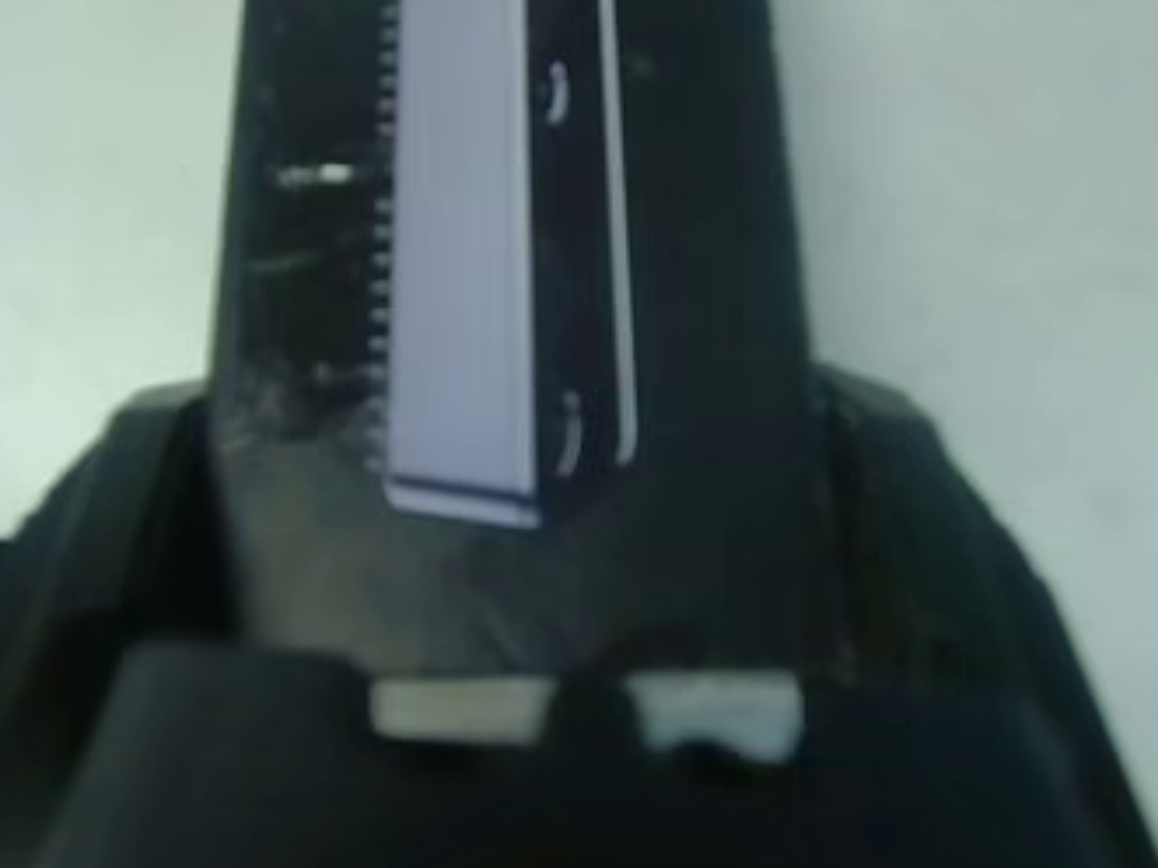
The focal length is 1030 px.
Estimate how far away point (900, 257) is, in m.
0.144
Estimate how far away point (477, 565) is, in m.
0.089
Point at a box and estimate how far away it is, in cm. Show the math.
Pixel: (519, 435)
Edges: (228, 201), (788, 184)
Size in the image = √((788 - 228)² + (201 - 184)²) = 560 px
Real size ≈ 5.4 cm
Distance = focal length × real size / size in the image = 1030 × 5.4 / 560 = 9.9 cm
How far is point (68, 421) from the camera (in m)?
0.139
